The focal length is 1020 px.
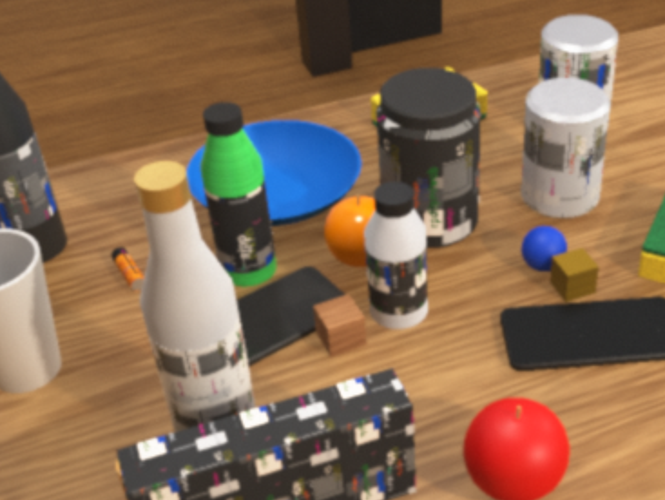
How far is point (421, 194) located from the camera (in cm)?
86.9

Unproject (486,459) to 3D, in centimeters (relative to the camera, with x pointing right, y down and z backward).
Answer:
(10.0, 13.6, -65.8)

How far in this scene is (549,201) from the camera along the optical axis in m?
0.919

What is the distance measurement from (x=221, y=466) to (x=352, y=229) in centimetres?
29.0

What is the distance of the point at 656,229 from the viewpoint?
0.856 m

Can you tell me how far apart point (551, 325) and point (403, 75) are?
0.816 feet

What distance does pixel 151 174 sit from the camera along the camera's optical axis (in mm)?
619

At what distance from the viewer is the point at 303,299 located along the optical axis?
0.859 m

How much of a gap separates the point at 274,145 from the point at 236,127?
0.735 ft

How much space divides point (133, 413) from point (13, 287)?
0.422 feet

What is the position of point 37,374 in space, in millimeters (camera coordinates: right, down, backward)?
(-224, 95, -805)

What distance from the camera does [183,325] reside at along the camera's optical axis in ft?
2.144

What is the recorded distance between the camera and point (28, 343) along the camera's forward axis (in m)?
0.782

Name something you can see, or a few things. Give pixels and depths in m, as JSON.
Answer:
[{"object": "jar", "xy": [433, 147], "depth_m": 0.837}, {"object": "block", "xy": [573, 274], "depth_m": 0.826}, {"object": "bottle", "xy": [395, 258], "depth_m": 0.787}, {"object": "can", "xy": [564, 147], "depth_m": 0.879}]

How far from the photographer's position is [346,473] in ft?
2.194
